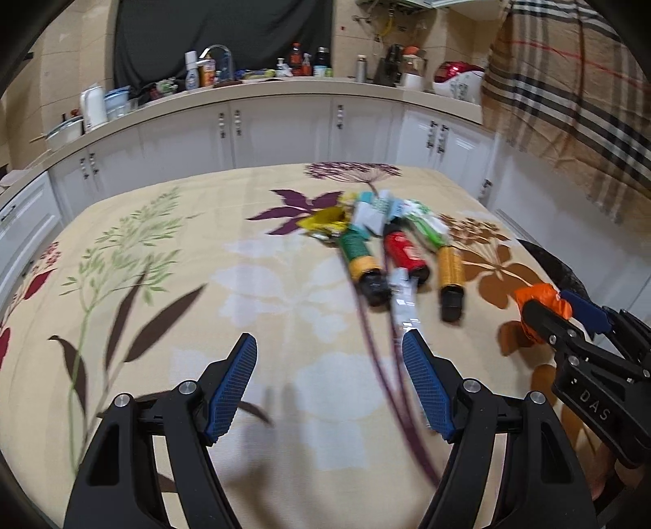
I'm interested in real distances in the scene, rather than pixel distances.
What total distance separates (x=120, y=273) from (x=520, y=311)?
36.2cm

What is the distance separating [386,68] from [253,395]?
162.3 centimetres

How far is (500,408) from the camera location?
0.06m

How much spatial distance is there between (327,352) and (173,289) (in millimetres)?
141

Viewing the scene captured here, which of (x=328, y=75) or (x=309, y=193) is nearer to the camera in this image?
(x=309, y=193)

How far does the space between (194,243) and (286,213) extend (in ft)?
0.36

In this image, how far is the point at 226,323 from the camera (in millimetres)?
166

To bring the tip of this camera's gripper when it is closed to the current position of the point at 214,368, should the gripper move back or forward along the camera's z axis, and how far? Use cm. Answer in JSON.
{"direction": "back", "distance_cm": 4.5}

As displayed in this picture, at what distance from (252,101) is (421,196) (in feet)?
2.92

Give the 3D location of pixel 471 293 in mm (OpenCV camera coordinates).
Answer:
(127, 18, 196)

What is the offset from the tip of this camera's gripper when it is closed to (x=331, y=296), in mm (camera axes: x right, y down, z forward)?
(2, -17, 60)

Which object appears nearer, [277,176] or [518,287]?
[518,287]

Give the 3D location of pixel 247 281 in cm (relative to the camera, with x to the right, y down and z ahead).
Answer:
(-6.7, 0.7, 19.7)

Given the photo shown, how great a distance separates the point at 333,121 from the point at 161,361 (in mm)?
1113

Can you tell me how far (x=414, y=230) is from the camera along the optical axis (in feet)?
0.83

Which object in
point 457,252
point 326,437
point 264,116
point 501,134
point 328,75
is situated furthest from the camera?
point 328,75

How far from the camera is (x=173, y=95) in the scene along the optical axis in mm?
1016

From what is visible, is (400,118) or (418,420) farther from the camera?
(400,118)

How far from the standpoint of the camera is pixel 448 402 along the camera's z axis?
6.8cm

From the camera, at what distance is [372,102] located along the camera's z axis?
926 mm

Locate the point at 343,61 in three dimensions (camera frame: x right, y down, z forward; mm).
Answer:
(90, -1330, 1149)

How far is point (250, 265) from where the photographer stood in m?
0.21

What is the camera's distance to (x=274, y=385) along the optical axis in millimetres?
135

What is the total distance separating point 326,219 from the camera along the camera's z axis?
0.24 m

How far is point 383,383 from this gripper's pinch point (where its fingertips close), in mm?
47

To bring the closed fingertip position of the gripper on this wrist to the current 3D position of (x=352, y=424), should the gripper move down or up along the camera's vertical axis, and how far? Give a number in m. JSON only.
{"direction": "down", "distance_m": 0.049}

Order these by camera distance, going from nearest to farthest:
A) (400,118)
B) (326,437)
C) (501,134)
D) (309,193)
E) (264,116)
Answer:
(326,437) → (309,193) → (501,134) → (264,116) → (400,118)
